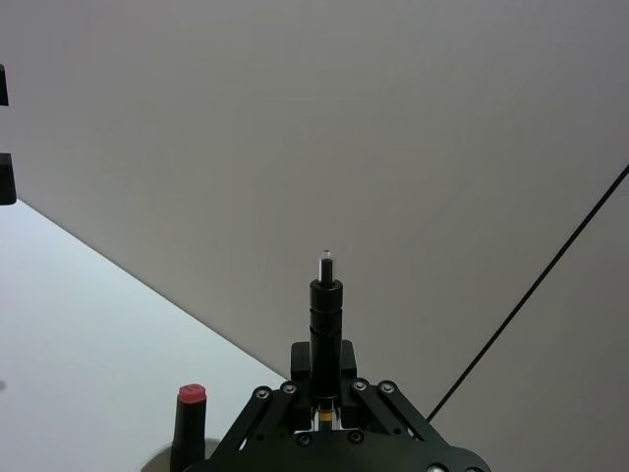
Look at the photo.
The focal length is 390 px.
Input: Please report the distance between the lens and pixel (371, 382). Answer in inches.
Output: 16.6 in, roughly.
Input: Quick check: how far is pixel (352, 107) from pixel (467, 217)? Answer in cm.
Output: It comes to 14.0 cm.
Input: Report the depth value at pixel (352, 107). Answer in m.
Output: I'd estimate 0.343 m.
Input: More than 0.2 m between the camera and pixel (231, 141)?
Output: Yes
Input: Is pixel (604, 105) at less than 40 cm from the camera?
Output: Yes
